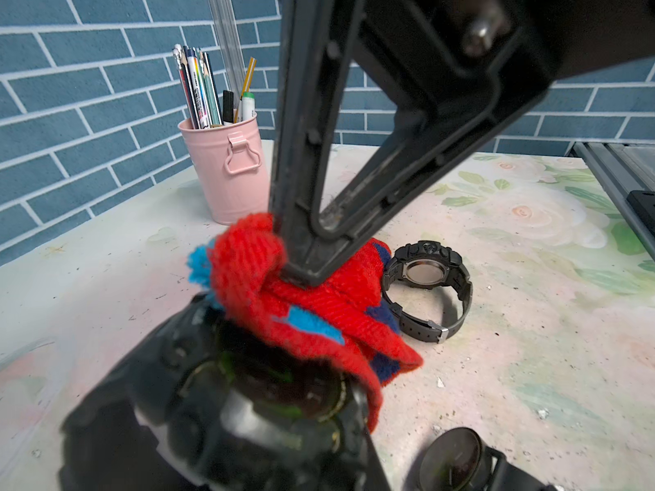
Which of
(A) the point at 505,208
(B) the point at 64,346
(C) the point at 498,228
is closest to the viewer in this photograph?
(B) the point at 64,346

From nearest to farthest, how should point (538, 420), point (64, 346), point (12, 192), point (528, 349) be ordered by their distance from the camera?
point (538, 420) → point (528, 349) → point (64, 346) → point (12, 192)

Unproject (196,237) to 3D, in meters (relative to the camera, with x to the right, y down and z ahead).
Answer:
(-0.168, -0.009, 0.363)

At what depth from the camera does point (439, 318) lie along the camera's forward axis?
227 mm

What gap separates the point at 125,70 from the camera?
1.600 ft

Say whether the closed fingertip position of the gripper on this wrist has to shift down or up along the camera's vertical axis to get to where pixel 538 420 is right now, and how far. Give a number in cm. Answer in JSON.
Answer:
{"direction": "down", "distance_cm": 4.7}

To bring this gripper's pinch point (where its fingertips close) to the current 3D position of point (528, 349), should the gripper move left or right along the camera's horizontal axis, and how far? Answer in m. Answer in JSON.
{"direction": "right", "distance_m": 0.149}

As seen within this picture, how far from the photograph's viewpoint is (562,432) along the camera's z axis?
0.15m

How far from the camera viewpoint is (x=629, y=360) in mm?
185

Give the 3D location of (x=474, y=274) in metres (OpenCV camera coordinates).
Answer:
(0.146, 0.028, 0.265)

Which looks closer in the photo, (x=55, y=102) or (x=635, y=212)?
(x=635, y=212)

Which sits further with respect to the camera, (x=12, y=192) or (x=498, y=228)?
(x=12, y=192)

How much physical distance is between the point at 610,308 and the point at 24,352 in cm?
50.3

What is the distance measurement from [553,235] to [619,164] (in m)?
0.26

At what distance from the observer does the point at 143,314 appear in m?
0.27

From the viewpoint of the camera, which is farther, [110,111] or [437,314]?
[110,111]

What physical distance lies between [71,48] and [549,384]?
668 millimetres

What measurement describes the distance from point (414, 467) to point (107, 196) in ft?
1.86

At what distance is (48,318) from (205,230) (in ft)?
0.56

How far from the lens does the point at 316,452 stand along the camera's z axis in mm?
58

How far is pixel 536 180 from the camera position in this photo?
412mm

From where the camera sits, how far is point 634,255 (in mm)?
267

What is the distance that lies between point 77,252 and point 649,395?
565 millimetres

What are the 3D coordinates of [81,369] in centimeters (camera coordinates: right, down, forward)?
(-19.7, 9.3, 22.4)

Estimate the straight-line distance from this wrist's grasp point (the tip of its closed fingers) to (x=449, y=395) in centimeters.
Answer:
12.3

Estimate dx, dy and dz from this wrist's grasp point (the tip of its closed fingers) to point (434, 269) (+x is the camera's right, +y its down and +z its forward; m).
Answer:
(0.087, -0.037, 0.138)

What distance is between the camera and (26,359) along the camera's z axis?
0.24m
